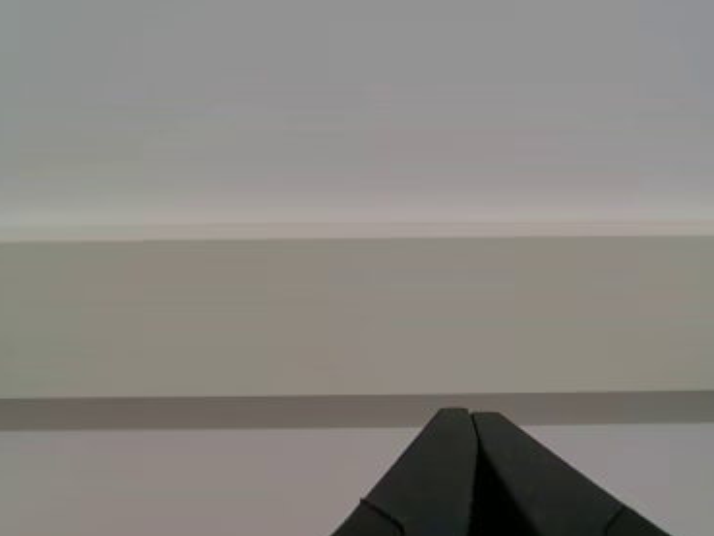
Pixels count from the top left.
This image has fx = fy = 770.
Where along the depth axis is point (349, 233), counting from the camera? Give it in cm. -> Somewhere near 42.5 centimetres.
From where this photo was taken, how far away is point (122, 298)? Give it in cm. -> Depth: 44.7 centimetres.
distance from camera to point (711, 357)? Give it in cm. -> Close to 42.7 centimetres.
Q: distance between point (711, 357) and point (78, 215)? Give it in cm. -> The distance is about 37.0 centimetres.
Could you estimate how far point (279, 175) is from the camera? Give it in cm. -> Depth: 42.3 centimetres.
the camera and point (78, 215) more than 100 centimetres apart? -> no
